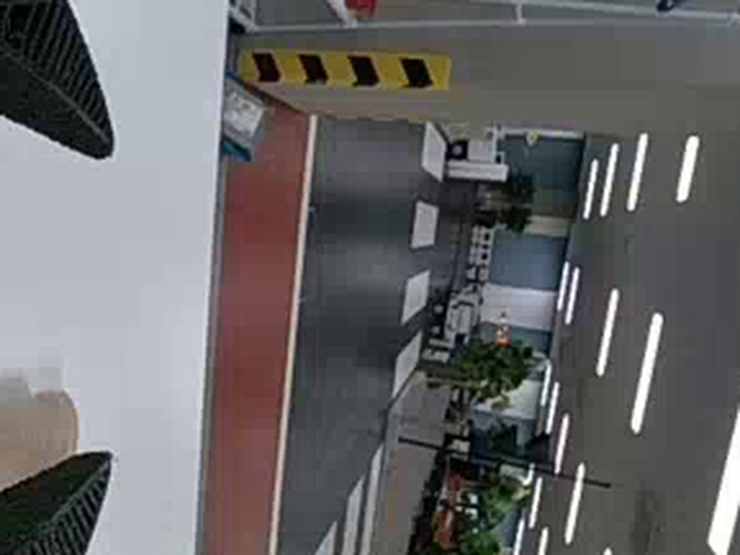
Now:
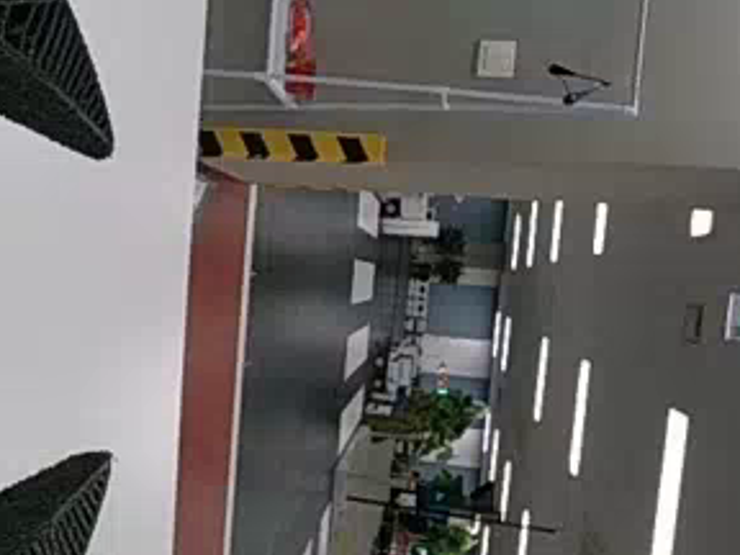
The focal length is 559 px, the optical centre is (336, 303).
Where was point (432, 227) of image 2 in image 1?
[501, 171]
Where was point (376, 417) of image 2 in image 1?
[432, 363]
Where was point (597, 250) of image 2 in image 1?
[681, 197]
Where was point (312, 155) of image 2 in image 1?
[373, 79]
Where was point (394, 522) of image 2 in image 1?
[446, 467]
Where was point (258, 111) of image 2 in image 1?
[318, 31]
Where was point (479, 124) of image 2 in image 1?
[557, 42]
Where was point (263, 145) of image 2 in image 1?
[322, 69]
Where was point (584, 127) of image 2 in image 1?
[680, 39]
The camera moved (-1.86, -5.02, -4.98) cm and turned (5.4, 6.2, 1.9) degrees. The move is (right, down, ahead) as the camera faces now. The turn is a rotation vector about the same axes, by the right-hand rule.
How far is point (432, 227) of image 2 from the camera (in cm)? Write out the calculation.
Match in image 1: (501, 171)
Lens distortion: small
Corrected for the turn = (501, 171) rotated by (-5.4, -6.2, -1.9) degrees = (431, 224)
Disparity in y = 224 − 227 = -3 px, too small to triangulate
Estimated depth ≈ 911.2 cm
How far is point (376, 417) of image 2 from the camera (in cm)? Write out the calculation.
Match in image 1: (432, 363)
Lens distortion: small
Corrected for the turn = (432, 363) rotated by (-5.4, -6.2, -1.9) degrees = (374, 414)
Disparity in y = 414 − 417 = -3 px, too small to triangulate
Estimated depth ≈ 887.0 cm
